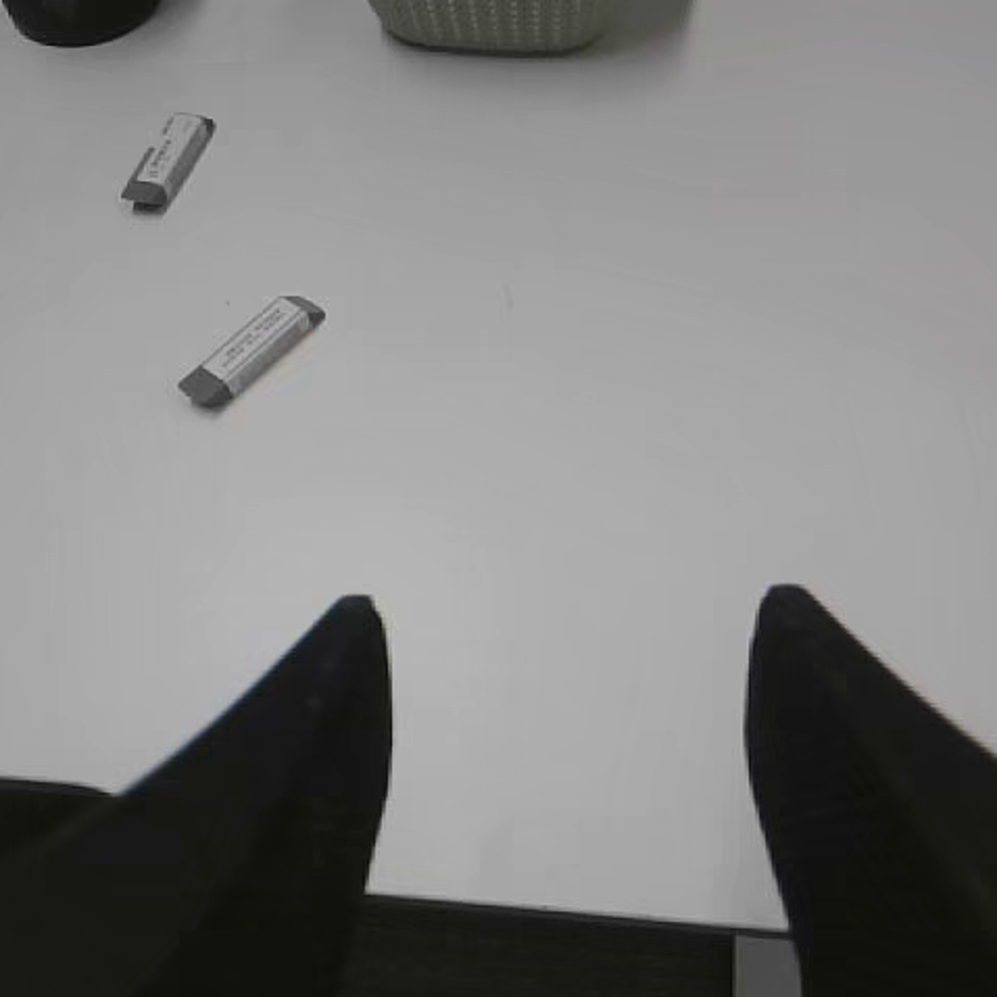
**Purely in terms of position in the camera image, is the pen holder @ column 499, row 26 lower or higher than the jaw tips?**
higher

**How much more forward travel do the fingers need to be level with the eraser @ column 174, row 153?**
38.4 cm

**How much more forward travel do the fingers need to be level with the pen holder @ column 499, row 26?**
43.7 cm

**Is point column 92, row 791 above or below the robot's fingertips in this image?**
below

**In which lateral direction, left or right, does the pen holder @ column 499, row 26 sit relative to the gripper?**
left

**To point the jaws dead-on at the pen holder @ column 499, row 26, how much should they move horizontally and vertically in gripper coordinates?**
2.7 cm to the left and 5.8 cm up

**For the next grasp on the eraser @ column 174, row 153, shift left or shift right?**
left

